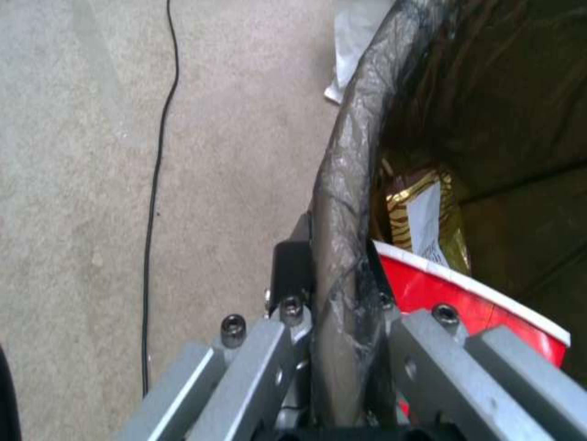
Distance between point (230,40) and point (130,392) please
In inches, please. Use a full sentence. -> Point (230,40) and point (130,392) sit about 21.4 in from each other.
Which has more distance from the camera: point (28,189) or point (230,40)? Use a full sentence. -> Of point (230,40) and point (28,189), the more distant from the viewpoint is point (230,40).
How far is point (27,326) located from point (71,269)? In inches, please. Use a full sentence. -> The vector from point (27,326) to point (71,269) has a length of 2.7 in.
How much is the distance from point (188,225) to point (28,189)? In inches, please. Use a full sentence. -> As the crow flies, point (188,225) to point (28,189) is 9.8 in.
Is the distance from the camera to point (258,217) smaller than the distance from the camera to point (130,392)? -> No
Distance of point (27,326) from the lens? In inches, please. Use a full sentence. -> The camera is separated from point (27,326) by 14.6 in.
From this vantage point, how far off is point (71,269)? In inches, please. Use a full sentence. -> In camera coordinates, point (71,269) has a depth of 16.1 in.
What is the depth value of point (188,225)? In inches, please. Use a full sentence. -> The distance between the camera and point (188,225) comes out to 17.9 in.
